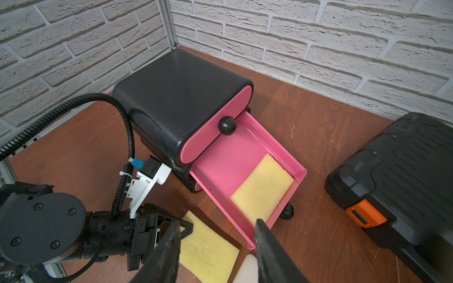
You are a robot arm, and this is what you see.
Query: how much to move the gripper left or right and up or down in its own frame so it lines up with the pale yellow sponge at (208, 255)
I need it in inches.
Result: 0.8 inches left / 8.2 inches down
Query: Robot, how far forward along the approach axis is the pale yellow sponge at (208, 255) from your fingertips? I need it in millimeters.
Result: 103 millimeters
